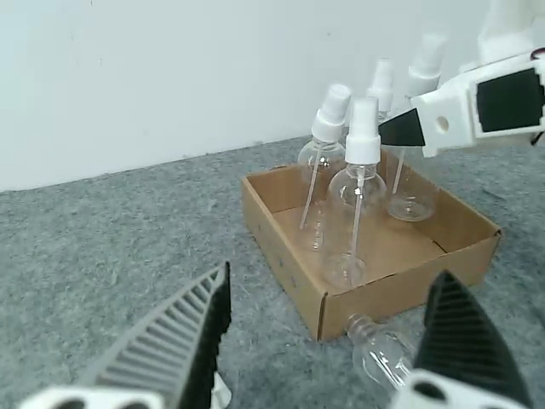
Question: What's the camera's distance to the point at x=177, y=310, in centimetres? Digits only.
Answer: 9.8

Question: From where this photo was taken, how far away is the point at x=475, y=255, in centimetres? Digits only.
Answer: 32.6

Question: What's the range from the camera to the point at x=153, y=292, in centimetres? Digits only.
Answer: 36.2

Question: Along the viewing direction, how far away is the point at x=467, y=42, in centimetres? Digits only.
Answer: 59.2

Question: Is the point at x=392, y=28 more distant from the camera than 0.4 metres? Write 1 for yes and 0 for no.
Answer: 1

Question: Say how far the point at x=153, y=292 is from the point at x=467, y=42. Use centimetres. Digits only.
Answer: 57.7

